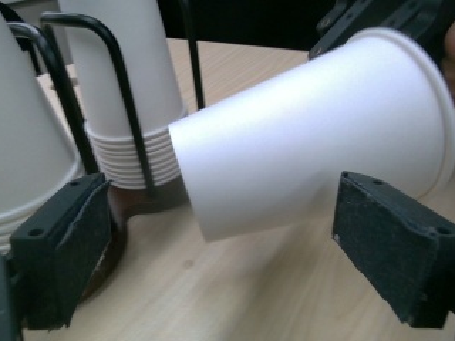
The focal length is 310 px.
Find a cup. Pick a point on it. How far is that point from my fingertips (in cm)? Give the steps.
Where the fingertips would meet: at (218, 191), depth ≈ 11.4 cm
Cup: at (351, 114), depth ≈ 10.6 cm
Ahead = object depth - fingertip depth = 10.6 - 11.4 = -0.8 cm
Right of the fingertips ≈ 4.5 cm
Down from the fingertips ≈ -2.7 cm
Total distance = sqrt(ahead^2 + right^2 + down^2) = sqrt((-0.8)^2 + 4.5^2 + (-2.7)^2) = 5.3 cm
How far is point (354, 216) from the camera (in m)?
0.083
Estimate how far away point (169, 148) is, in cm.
21.6
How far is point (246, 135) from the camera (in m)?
0.110
